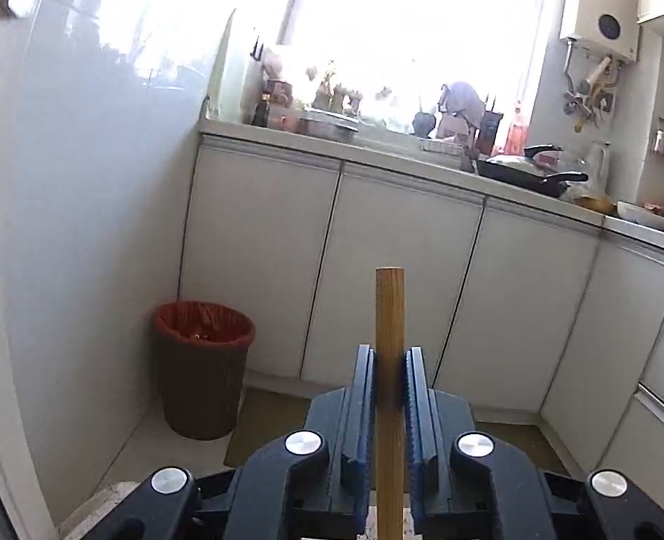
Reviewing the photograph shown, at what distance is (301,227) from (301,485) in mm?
1110

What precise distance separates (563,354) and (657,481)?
0.59 metres

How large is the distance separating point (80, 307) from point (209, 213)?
541 millimetres

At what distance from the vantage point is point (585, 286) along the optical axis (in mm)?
1165

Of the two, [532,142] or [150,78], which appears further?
[532,142]

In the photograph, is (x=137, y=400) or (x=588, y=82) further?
(x=588, y=82)

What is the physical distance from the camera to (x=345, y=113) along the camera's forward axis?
1.67 meters

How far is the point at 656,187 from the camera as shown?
127.2 centimetres

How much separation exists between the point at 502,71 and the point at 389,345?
1.89 metres

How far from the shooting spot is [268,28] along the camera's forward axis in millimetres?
1428

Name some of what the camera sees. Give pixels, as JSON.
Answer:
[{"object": "pale wooden chopstick", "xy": [390, 470]}]

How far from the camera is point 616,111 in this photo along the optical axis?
1.47m

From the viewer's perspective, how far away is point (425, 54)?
1639 millimetres

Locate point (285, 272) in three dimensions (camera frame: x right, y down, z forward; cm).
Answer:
(-13.1, 0.8, 120.3)

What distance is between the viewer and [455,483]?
2.65 inches

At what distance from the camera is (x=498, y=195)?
110.8cm

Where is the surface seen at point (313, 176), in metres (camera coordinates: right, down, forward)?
(-0.053, -0.247, 1.129)

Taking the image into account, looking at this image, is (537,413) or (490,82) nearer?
(537,413)
